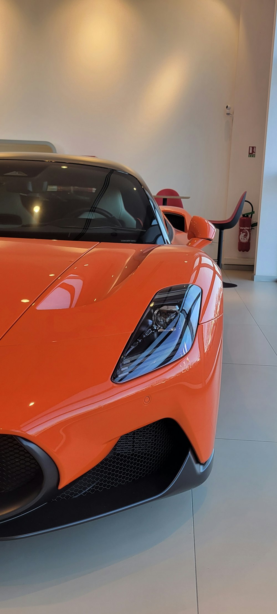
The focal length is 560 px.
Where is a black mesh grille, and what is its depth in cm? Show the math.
Pixel: (130, 459)
Opposite edges: (56, 500), (180, 430)
Apparent size = √((180 − 56)² + (500 − 430)²) = 142 px
True size ≈ 48.9 cm
Distance = focal length × true size / apparent size = 560 × 48.9 / 142 = 192.8 cm
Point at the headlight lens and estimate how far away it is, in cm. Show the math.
Pixel: (161, 333)
Opposite edges: (119, 382), (197, 286)
Apparent size = √((197 − 119)² + (382 − 286)²) = 124 px
True size ≈ 42.0 cm
Distance = focal length × true size / apparent size = 560 × 42.0 / 124 = 189.7 cm
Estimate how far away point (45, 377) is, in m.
1.798
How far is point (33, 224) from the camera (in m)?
2.473
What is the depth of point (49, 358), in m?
1.829
